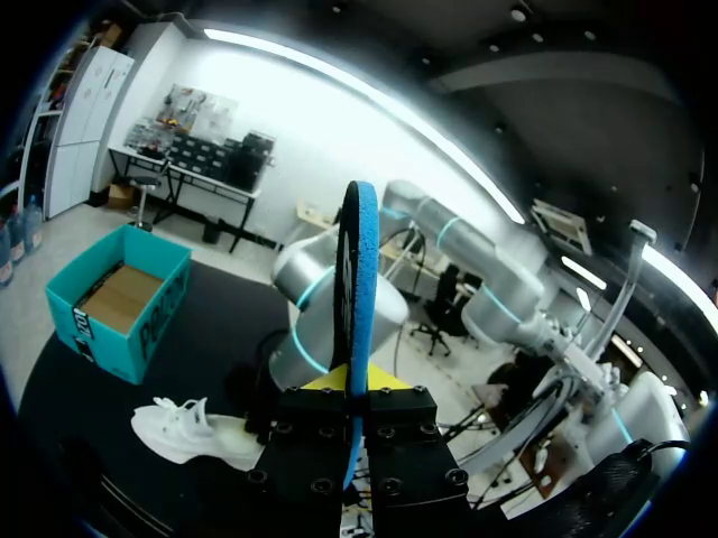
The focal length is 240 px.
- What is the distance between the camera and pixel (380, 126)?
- It's about 276.3 centimeters away.
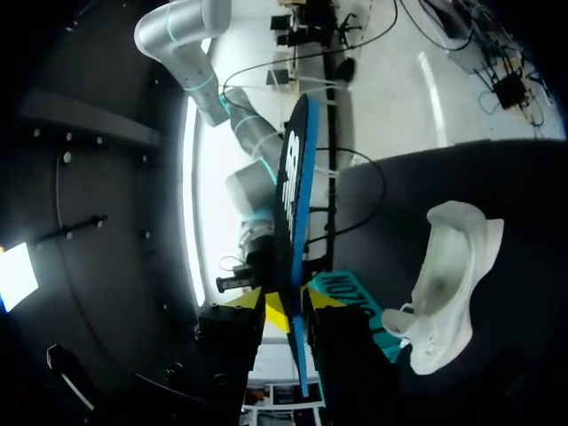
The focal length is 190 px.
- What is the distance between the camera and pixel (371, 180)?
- It's about 51.3 centimeters away.
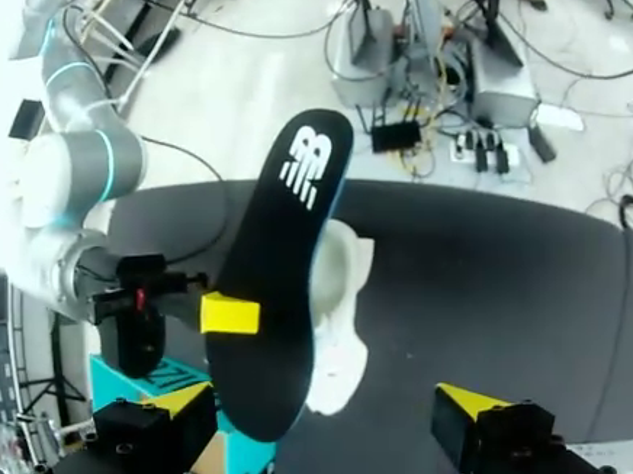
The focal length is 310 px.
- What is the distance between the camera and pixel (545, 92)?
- It's about 103.5 centimeters away.
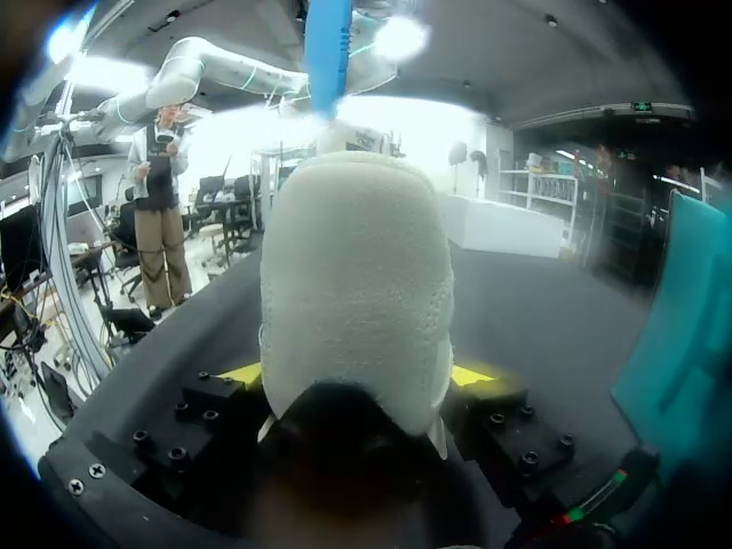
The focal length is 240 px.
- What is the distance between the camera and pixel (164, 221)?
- It's about 129.2 centimeters away.
